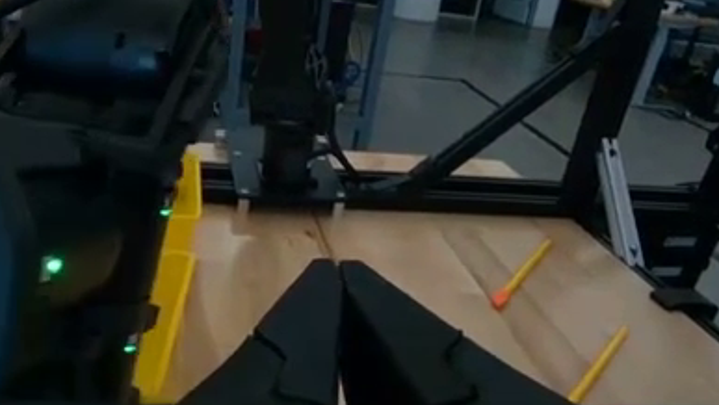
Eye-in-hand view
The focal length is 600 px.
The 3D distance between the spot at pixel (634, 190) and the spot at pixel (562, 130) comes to 3233 millimeters.
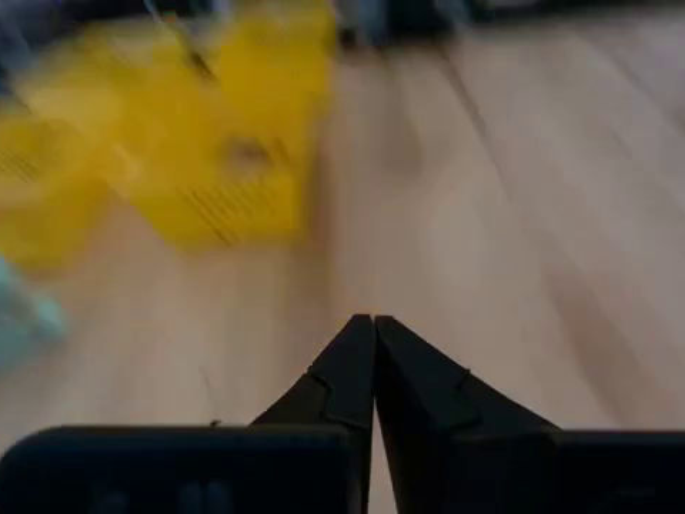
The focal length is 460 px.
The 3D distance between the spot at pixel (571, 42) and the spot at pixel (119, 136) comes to 452 millimeters.
